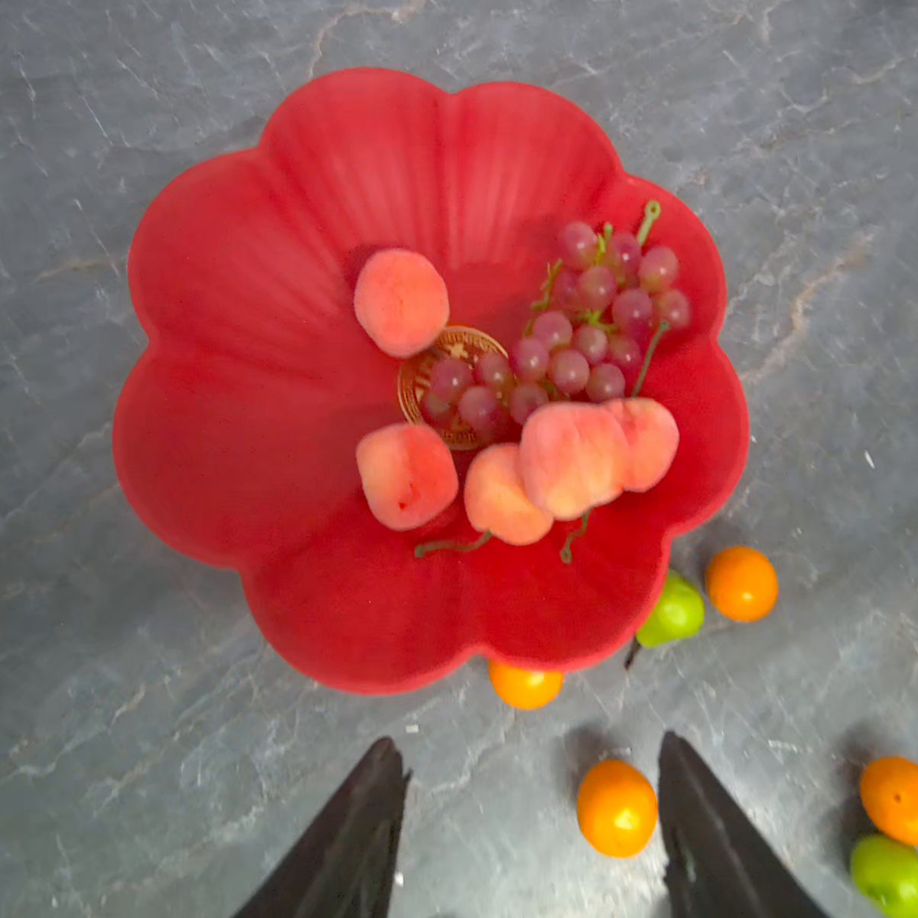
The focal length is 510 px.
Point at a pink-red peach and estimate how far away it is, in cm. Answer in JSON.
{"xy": [402, 457], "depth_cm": 20.8}
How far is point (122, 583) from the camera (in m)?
0.216
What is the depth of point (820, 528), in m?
0.277
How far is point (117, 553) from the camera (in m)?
0.218
